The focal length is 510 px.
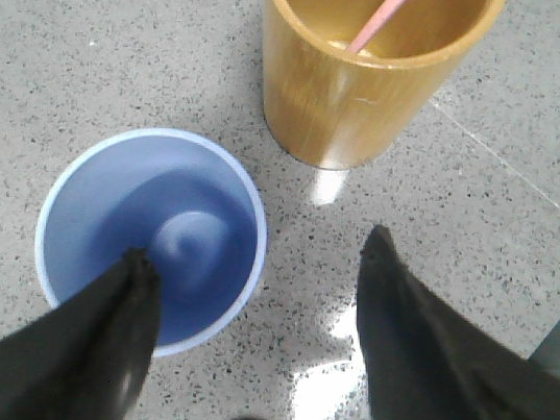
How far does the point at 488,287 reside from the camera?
0.901 ft

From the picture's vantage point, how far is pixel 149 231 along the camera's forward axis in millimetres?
262

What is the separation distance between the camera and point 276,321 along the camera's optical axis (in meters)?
0.27

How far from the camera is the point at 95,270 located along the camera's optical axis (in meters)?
0.20

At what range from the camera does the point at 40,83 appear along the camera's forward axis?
28.9cm

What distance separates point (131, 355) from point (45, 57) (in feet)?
0.82

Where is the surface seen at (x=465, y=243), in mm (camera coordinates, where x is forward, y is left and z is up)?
(278, -99, -17)

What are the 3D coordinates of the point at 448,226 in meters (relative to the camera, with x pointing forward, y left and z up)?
(0.279, -0.091, -0.009)

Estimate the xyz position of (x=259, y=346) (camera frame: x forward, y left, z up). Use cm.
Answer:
(26.7, 1.1, -7.0)

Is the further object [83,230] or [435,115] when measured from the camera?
[435,115]

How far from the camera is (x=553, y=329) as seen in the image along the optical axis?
0.890 ft

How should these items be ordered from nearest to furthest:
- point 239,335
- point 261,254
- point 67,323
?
point 67,323 → point 261,254 → point 239,335

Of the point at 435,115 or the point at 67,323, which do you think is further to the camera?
the point at 435,115

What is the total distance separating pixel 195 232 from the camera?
0.27 m

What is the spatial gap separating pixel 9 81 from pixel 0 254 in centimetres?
9.9

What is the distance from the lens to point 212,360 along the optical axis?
0.27 m

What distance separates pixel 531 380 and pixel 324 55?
4.55 inches

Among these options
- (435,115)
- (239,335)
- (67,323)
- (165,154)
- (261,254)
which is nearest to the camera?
(67,323)

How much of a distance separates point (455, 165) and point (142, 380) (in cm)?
22.4

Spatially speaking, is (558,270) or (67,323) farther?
(558,270)

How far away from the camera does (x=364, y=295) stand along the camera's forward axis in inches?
4.67

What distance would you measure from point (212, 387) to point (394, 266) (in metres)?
0.19
